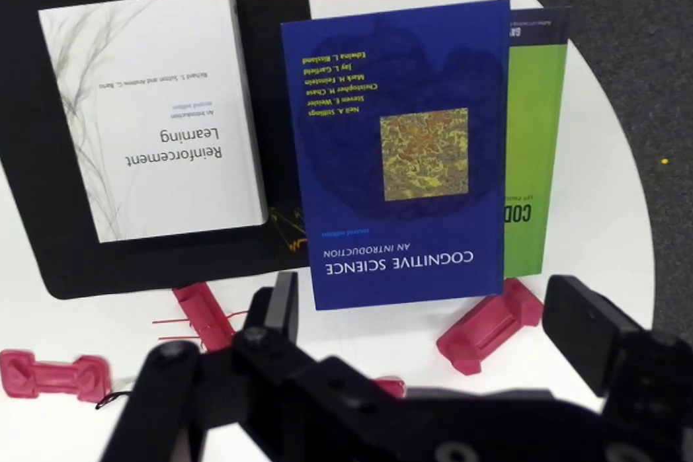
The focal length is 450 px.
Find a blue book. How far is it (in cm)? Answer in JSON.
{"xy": [403, 154], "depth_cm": 39.9}
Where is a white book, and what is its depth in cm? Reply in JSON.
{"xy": [159, 121], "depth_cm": 46.9}
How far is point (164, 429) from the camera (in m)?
0.082
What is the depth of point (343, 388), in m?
0.090
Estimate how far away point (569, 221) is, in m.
0.550
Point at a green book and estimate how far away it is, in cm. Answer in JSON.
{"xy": [532, 141], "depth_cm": 43.2}
